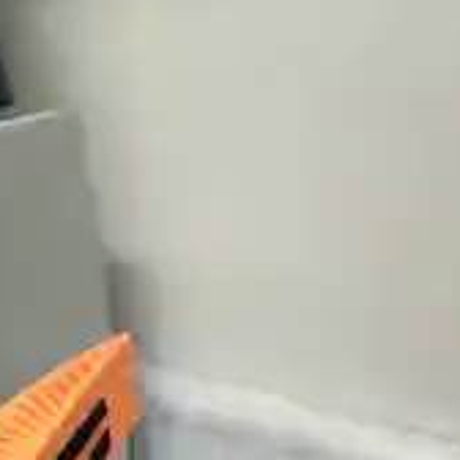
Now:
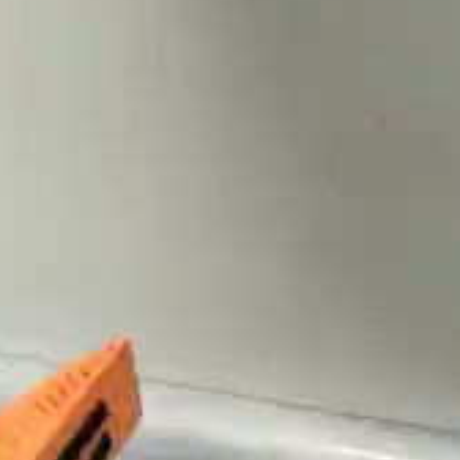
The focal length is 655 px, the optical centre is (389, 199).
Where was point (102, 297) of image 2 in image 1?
[434, 348]
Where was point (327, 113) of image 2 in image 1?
out of view
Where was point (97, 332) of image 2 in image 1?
[415, 385]
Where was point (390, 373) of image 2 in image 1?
out of view
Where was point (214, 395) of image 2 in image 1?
out of view
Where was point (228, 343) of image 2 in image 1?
out of view
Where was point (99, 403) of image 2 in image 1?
on the gripper
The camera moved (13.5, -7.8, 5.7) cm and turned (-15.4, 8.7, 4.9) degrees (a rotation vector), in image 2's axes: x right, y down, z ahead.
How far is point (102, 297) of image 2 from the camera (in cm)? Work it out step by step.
Match in image 1: (434, 348)
Lens distortion: small
Corrected for the turn = (434, 348) rotated by (15.4, -8.7, -4.9) degrees = (339, 169)
Disparity in x = 339 - 102 = 237 px
Pixels from centre = 339 - 389 = -50 px
Depth = (focal length * move right - pixels from centre * move ahead) / disparity = (655 * 13.5 - (-50) * 5.7) / 237 = (8842.5 - (-285)) / 237 = 9127.5 / 237 = 38.5 cm
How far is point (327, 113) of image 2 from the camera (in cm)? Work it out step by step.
Match in image 1: out of view, so can't triangulate
Estimated depth: about 28.9 cm
